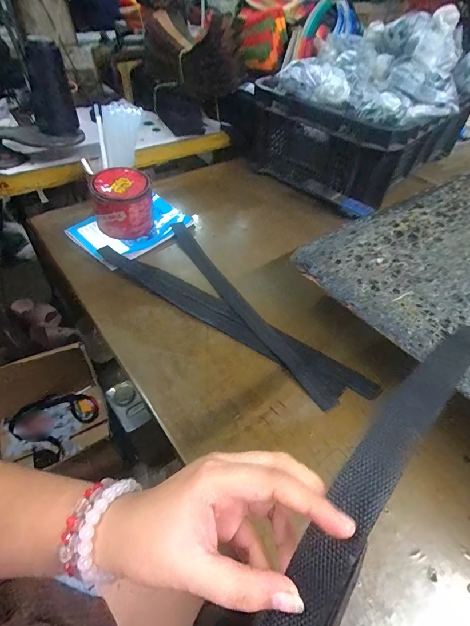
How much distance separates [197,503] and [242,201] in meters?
0.701

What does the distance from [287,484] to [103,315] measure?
1.450ft

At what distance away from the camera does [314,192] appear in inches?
29.70

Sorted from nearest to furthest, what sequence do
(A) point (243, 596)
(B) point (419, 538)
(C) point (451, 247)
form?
(A) point (243, 596), (B) point (419, 538), (C) point (451, 247)

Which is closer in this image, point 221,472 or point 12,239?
point 221,472

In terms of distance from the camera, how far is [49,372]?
3.544ft

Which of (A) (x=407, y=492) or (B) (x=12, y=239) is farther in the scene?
(B) (x=12, y=239)

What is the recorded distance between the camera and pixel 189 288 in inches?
21.88

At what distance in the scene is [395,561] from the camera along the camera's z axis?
32.5cm

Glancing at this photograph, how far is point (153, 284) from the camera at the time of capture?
560 mm

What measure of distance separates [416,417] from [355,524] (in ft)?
0.233

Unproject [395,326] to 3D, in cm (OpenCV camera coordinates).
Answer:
(18.9, 1.6, 39.0)

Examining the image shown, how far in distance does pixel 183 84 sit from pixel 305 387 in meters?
0.813

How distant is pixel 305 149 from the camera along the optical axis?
0.770 metres

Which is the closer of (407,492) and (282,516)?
(282,516)

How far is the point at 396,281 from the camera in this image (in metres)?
0.441

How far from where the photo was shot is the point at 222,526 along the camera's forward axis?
20.7cm

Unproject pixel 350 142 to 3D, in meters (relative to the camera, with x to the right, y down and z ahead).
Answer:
(0.235, -0.348, 0.676)

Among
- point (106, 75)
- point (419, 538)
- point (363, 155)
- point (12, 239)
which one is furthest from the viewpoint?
point (12, 239)

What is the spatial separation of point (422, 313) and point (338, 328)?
0.443 ft

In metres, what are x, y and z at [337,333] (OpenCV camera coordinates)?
(0.158, 0.032, 0.514)

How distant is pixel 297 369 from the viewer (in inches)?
18.60

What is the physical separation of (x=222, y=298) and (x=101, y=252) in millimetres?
232
